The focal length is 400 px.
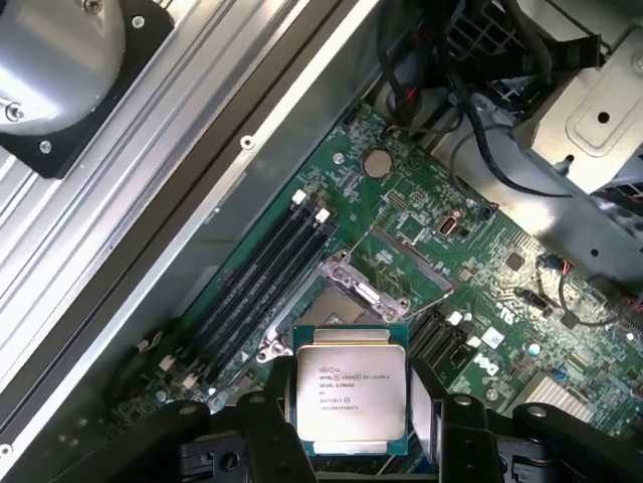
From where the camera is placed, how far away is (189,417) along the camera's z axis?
96 millimetres

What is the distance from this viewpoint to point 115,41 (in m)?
0.29

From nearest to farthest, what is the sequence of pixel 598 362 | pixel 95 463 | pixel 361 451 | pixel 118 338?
pixel 95 463, pixel 361 451, pixel 118 338, pixel 598 362

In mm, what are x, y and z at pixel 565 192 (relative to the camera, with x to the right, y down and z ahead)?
(183, -40, 294)

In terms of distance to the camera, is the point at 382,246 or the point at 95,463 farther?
the point at 382,246

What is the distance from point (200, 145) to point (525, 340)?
0.27m

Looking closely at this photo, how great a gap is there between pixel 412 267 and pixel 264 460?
227 millimetres

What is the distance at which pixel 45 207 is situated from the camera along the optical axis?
0.31 m

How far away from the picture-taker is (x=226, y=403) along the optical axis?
0.29 meters

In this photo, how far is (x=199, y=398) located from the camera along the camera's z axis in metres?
0.29

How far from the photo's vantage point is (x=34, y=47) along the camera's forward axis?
0.797 ft

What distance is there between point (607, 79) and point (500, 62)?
6.1cm

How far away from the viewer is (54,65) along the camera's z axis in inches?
10.28

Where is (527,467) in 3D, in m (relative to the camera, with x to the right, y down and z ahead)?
(0.048, 0.052, 0.091)

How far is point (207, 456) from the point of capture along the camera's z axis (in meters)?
0.09

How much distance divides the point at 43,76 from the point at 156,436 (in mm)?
278

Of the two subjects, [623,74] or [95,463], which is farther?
[623,74]
